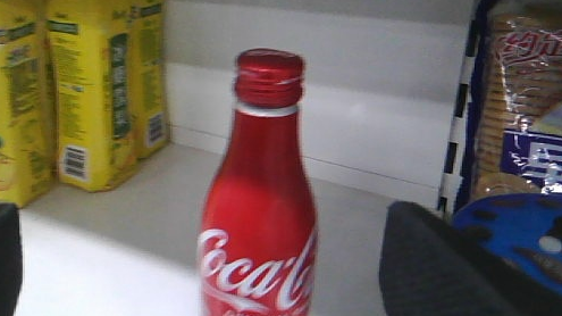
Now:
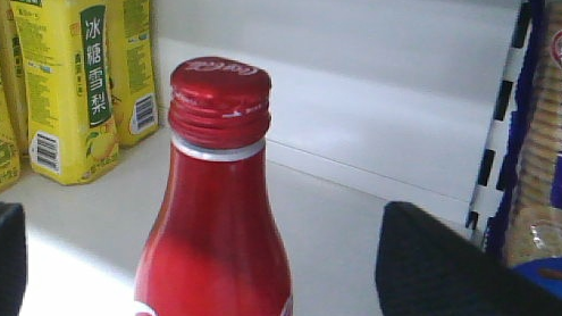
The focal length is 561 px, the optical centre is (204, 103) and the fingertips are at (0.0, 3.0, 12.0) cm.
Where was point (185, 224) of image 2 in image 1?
[246, 165]
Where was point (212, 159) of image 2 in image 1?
[266, 116]
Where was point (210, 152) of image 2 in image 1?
[264, 111]
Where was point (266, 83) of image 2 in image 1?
[300, 63]
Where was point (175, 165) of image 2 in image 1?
[238, 123]
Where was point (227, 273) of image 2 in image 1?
[277, 198]
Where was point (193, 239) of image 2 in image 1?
[252, 175]
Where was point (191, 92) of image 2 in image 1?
[252, 68]
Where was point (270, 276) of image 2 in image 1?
[304, 204]
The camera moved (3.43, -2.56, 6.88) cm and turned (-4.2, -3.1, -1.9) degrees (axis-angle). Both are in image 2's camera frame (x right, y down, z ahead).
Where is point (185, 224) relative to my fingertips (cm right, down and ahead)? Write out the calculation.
In image 1: (246, 165)
Lens distortion: small
Without the rotation = (246, 165) rotated by (4.2, 3.1, 1.9) degrees = (275, 126)
Parallax in y = 126 - 224 = -98 px
Pixels from centre = 126 - 103 = 23 px
Depth = (focal length · move down - pixels from centre · move ahead) / parallax = (561 · (-2.56) - 23 · 6.88) / (-98) = (-1436.16 - 158.24) / (-98) = -1594.4 / (-98) = 16.3 cm
Right of the camera = (x - centre x) · depth / focal length = (185 - 204) · 16.3 / 561 = -0.6 cm
Down from the camera = (y - centre y) · depth / focal length = (224 - 103) · 16.3 / 561 = 3.5 cm
From the fingertips = (right, down, depth) - fingertips = (-0.6, 3.5, 16.3) - (0.0, 3.0, 12.0) = (-0.6, 0.5, 4.3) cm
If I closed now, would that point be between the fingertips? no
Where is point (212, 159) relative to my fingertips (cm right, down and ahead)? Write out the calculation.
In image 1: (266, 116)
Lens distortion: small
Without the rotation = (266, 116) rotated by (4.2, 3.1, 1.9) degrees = (297, 77)
Parallax in x = 297 - 212 = 85 px
Pixels from centre = 297 - 204 = 93 px
Depth = (focal length · move right - pixels from centre · move ahead) / parallax = (561 · 3.43 - 93 · 6.88) / 85 = (1924.23 - 639.84) / 85 = 1284.39 / 85 = 15.1 cm
Right of the camera = (x - centre x) · depth / focal length = (212 - 204) · 15.1 / 561 = 0.2 cm
Down from the camera = (y - centre y) · depth / focal length = (159 - 103) · 15.1 / 561 = 1.5 cm
From the fingertips = (right, down, depth) - fingertips = (0.2, 1.5, 15.1) - (0.0, 3.0, 12.0) = (0.2, -1.5, 3.1) cm
If I closed now, would that point be between the fingertips? no
